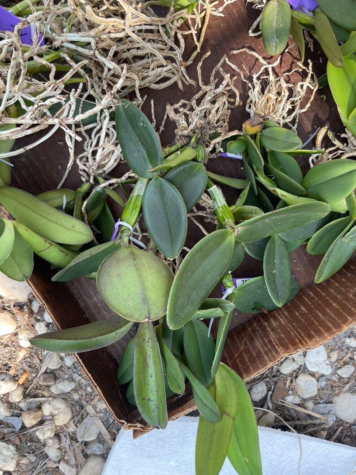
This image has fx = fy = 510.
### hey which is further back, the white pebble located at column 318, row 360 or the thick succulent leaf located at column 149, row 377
the white pebble

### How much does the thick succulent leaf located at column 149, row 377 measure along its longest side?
10 centimeters

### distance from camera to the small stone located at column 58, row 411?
72 centimeters

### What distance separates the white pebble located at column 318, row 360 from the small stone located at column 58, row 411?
39 centimeters

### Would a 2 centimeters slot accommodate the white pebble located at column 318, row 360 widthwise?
no

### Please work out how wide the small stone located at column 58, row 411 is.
3 centimeters

